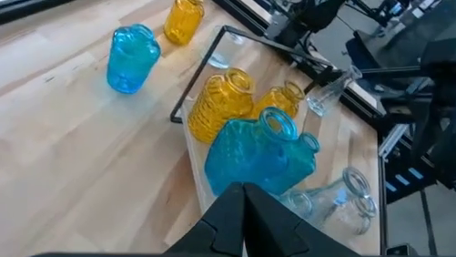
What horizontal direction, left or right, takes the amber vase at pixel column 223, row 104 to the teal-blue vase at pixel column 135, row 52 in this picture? left
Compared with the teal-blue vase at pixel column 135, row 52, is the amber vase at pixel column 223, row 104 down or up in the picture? down
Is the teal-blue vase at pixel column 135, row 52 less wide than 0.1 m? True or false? True
